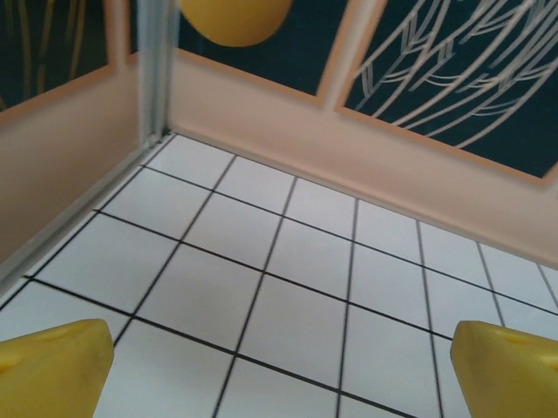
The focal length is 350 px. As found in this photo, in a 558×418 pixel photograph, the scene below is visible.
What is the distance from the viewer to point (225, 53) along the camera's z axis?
49.6 centimetres

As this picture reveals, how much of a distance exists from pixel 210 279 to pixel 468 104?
0.406 m

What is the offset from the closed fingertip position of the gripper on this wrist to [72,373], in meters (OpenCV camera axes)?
(-0.048, 0.003, -0.016)

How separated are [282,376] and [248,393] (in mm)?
34

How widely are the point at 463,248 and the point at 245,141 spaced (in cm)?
37.9

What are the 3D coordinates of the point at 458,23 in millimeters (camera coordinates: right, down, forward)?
(217, -226, 410)

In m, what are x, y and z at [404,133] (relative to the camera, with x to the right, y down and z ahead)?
(0.187, -0.114, 0.506)

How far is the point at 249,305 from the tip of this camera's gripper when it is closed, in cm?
26.7

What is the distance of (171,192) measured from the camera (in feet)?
1.458

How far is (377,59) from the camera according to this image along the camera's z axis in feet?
1.494

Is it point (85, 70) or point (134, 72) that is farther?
point (134, 72)

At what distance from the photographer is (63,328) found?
3.32 inches

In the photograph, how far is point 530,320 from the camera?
438mm

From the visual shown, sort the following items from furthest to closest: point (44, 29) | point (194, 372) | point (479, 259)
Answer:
1. point (479, 259)
2. point (44, 29)
3. point (194, 372)

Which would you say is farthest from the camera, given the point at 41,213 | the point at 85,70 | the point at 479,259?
the point at 479,259

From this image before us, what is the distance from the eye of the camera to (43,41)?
32.3 cm

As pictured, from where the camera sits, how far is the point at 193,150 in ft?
1.716

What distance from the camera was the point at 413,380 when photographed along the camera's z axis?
0.336 m

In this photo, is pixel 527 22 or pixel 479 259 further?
pixel 479 259

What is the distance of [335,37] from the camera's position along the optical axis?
1.481 ft

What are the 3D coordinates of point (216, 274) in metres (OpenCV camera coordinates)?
(-0.065, 0.068, 0.369)

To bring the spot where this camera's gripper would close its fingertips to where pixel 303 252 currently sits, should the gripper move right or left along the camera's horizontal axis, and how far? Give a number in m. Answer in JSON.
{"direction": "right", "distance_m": 0.031}

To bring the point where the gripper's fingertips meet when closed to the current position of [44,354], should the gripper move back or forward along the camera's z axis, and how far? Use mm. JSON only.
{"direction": "back", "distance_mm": 23}

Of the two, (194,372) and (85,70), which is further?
(85,70)

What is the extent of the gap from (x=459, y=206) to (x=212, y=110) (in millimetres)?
428

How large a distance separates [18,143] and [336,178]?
0.425 metres

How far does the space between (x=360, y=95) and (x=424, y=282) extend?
270 mm
